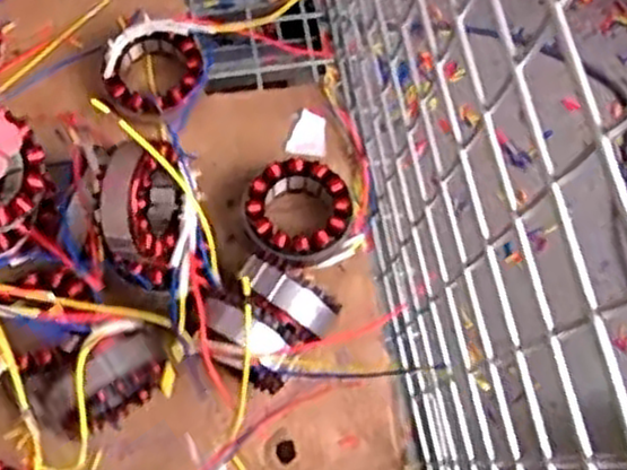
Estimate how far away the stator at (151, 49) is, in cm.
73.6
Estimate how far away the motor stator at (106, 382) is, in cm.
62.8
